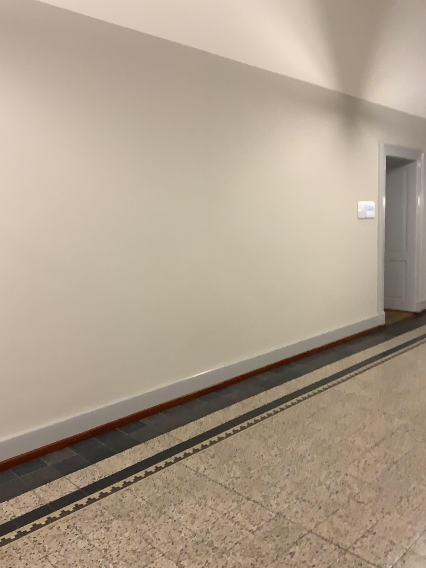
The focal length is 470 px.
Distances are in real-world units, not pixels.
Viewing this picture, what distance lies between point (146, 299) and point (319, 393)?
1761mm

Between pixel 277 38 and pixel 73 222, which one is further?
pixel 277 38

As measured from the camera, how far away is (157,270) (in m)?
3.88

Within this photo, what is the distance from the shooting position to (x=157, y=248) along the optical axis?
3867 millimetres

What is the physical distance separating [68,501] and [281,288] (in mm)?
3025

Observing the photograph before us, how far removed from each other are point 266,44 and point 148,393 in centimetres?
348

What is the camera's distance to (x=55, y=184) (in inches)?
126

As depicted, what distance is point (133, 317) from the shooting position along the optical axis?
373 cm

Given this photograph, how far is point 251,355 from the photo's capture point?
472cm

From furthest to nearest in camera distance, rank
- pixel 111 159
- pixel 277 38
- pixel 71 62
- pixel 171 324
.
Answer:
pixel 277 38
pixel 171 324
pixel 111 159
pixel 71 62

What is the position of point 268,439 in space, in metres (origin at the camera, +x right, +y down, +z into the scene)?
(0.40, 1.14, 3.33)

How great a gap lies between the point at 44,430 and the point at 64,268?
44.0 inches

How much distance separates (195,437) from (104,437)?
66 cm

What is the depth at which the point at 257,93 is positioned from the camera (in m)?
4.60

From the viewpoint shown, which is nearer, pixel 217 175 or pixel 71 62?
pixel 71 62

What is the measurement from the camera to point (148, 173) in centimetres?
376

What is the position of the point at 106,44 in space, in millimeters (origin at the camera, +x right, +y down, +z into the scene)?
(-765, -1691, 3412)

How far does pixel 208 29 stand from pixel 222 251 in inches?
76.3

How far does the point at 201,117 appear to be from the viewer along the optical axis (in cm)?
413

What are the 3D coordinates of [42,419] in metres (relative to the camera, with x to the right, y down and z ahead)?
(-1.17, 0.97, 3.24)

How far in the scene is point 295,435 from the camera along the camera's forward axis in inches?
134

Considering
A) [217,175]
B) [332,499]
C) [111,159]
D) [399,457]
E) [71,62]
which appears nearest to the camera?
[332,499]

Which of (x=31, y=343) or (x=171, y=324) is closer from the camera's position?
(x=31, y=343)
